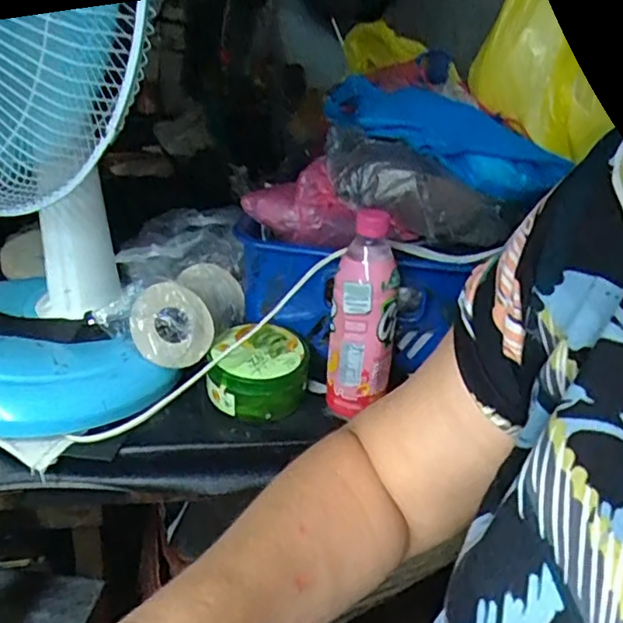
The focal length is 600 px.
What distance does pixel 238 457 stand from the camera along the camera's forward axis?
576 millimetres

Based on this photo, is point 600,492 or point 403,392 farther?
point 403,392

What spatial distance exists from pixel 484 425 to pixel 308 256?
34.3 cm

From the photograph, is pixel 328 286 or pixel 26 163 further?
pixel 328 286

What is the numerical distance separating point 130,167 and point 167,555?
89.6 cm

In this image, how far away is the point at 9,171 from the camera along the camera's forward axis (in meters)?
0.45

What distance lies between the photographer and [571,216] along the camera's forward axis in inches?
9.73

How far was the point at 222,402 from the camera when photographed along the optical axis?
0.60m

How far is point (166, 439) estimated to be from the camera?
0.58 meters

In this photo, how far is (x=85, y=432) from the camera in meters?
0.56

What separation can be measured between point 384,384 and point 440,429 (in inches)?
11.51

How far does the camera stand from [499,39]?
0.70 meters

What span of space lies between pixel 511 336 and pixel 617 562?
0.10 meters

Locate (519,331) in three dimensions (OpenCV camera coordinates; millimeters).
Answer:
(88, 8, 255)

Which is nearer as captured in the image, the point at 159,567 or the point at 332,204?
the point at 332,204

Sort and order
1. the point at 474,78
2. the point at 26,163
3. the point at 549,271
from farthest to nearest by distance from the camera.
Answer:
the point at 474,78 > the point at 26,163 > the point at 549,271

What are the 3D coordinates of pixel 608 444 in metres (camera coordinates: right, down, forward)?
(0.102, 0.046, 0.208)

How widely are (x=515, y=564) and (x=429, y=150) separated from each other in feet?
1.51

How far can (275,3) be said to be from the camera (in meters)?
1.77

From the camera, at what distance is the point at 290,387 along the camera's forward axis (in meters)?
0.60

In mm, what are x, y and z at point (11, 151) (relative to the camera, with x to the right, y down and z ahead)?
(-210, -112, 421)

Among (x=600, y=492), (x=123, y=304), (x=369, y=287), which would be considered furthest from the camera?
(x=123, y=304)

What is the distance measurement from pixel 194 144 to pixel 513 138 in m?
0.88
